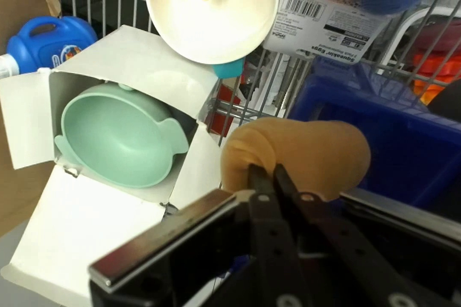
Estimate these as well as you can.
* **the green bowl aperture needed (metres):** 0.116
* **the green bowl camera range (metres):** 0.352
